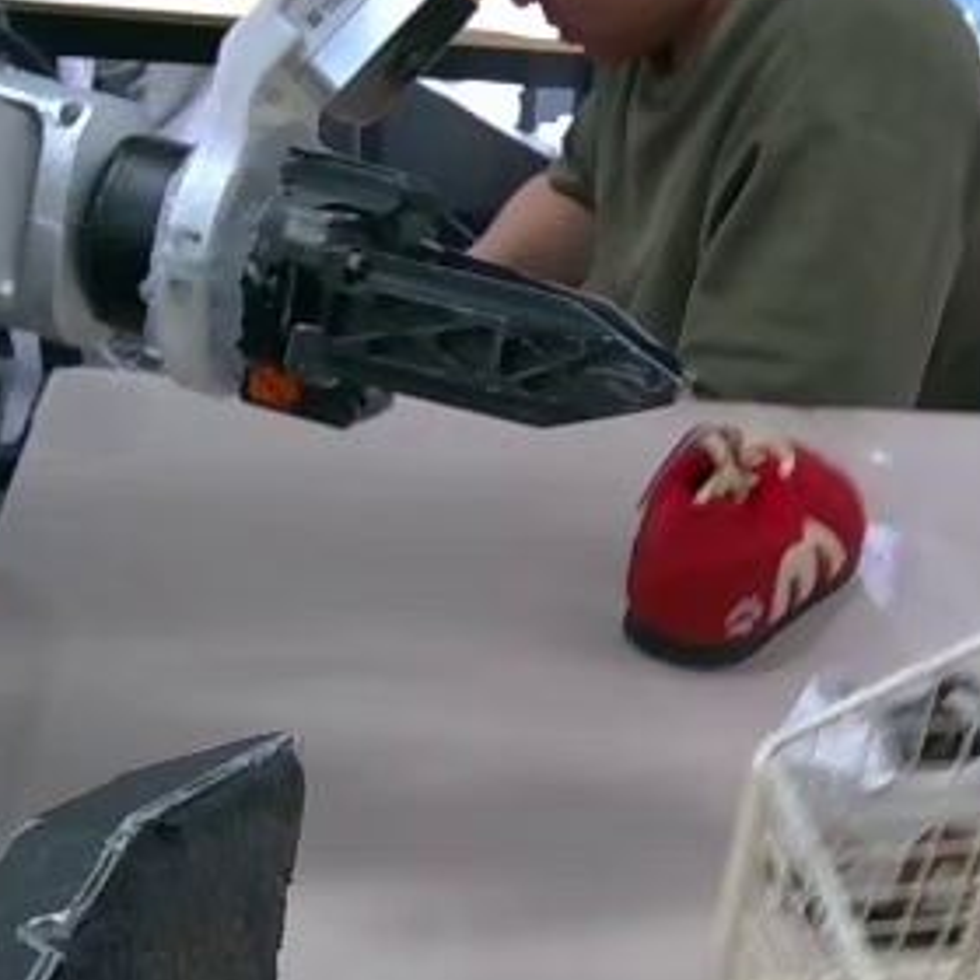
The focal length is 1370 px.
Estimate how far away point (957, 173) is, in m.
0.85
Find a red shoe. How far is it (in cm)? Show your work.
Location: (754, 526)
Edges: (721, 663), (771, 437)
Apparent size = sqrt((771 - 721)^2 + (663 - 437)^2) = 231 px
Actual size ≈ 8.9 cm
Depth = focal length * actual size / apparent size = 1370 * 8.9 / 231 = 52.8 cm
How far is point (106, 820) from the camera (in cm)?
7.7
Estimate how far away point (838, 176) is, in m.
0.83
